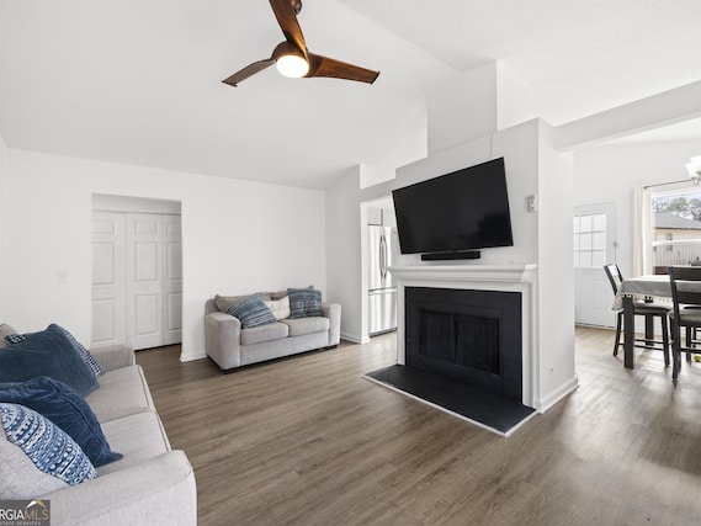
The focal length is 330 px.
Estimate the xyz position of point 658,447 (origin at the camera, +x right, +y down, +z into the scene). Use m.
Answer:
(1.90, 1.13, 1.92)

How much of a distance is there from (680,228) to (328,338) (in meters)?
5.19

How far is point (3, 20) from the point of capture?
2.13 metres

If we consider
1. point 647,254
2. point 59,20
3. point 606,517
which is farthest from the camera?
point 647,254

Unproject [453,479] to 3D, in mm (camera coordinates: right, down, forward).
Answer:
(569, 1181, 1757)

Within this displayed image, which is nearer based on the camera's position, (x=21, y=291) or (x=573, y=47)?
(x=573, y=47)

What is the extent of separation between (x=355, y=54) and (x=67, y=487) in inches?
120

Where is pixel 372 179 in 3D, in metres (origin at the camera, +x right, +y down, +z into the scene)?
(0.35, -1.27, 4.93)

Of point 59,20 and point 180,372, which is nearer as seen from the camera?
point 59,20

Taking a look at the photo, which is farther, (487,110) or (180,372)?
(180,372)

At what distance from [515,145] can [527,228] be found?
0.68m

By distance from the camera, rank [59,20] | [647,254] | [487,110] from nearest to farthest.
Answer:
[59,20] → [487,110] → [647,254]

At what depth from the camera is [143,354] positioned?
4613 mm

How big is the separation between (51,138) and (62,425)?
341 centimetres

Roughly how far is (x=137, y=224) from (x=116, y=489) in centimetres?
464

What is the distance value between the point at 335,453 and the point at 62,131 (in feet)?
12.5

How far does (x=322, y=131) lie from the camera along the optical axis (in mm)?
3799

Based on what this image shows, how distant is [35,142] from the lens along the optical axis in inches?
134

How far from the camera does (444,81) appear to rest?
3144 millimetres

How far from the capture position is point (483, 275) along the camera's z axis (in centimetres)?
270

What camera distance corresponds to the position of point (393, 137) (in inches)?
162

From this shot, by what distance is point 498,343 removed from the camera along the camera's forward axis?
274cm

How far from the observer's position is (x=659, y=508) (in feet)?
4.83
